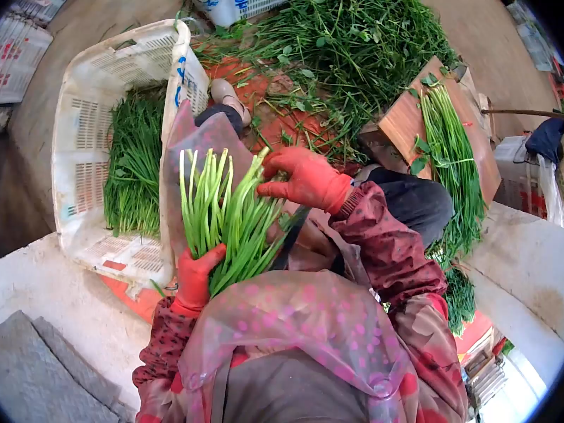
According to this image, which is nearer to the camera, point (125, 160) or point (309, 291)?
point (309, 291)

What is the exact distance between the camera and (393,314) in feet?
0.91

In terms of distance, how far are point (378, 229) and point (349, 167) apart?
1.809 ft

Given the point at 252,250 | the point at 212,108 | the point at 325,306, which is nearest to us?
the point at 325,306

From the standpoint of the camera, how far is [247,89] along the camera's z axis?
683 millimetres

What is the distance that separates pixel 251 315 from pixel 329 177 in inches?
8.03

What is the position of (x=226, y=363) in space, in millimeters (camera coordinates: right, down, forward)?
(-56, 161, 182)

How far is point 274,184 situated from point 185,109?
27.0cm

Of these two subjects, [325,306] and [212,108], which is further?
[212,108]

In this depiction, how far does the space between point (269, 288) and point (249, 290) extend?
0.088 ft

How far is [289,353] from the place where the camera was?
0.632ft

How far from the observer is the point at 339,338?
19.8 cm

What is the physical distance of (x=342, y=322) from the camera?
0.697 feet

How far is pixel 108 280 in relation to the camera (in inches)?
30.08

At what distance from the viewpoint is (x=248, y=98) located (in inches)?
27.19

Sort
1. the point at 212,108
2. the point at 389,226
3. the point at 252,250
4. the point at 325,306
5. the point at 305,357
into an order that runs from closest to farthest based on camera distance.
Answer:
the point at 305,357
the point at 325,306
the point at 389,226
the point at 252,250
the point at 212,108

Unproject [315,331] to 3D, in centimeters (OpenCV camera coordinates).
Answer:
(3.9, 13.4, 21.4)

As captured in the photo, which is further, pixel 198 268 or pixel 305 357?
pixel 198 268

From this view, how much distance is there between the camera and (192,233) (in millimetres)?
306

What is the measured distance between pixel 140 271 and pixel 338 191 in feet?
1.76

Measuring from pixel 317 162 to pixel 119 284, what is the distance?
1070mm

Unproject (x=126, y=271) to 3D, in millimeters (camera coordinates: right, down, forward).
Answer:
(-426, 168, 467)

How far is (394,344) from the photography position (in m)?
0.18
